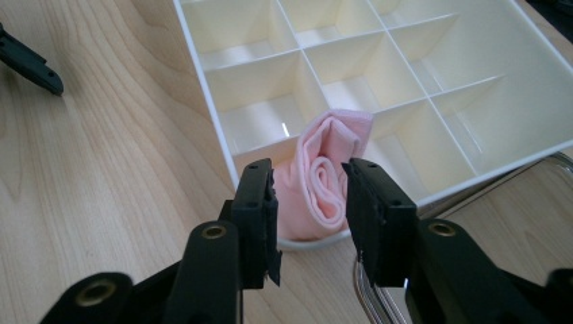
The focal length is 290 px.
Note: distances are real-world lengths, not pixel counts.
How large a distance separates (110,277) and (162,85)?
0.20 meters

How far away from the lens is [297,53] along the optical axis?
7.41 inches

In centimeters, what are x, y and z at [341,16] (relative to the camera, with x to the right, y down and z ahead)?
(4.7, -12.3, 24.9)

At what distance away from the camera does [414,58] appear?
248 mm

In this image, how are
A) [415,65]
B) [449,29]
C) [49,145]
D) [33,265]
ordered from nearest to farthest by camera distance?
[33,265] → [49,145] → [449,29] → [415,65]

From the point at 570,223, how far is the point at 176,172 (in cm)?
28.6

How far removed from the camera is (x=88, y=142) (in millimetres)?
203

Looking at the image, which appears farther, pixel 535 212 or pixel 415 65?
pixel 415 65

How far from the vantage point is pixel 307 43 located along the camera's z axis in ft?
0.82

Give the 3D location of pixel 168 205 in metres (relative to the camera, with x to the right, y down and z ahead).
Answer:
(-0.077, 0.029, 0.192)

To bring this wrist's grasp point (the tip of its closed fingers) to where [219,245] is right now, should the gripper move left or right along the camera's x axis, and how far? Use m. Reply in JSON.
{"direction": "left", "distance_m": 0.023}

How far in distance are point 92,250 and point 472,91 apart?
267 millimetres

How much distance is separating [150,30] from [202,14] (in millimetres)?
67

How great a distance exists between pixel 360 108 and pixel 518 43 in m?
0.10

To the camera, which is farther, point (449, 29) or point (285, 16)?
point (449, 29)

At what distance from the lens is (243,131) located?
21.5 cm

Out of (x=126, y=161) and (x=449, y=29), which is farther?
(x=449, y=29)

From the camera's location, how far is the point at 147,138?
20.8cm

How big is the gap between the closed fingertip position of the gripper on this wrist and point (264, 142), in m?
0.11

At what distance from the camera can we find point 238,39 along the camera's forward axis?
0.24 m

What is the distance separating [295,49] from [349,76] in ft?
0.23

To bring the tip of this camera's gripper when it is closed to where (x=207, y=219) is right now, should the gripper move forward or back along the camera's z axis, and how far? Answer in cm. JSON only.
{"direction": "forward", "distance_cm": 7.8}

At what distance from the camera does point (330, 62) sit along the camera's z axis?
212mm

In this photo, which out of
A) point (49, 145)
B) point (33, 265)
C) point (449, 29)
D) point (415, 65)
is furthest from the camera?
point (415, 65)

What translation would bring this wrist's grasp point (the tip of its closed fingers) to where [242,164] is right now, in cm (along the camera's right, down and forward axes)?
(-3.3, -0.5, 5.2)

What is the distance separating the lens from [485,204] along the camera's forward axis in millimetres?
213

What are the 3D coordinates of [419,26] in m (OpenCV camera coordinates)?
(0.096, -0.098, 0.210)
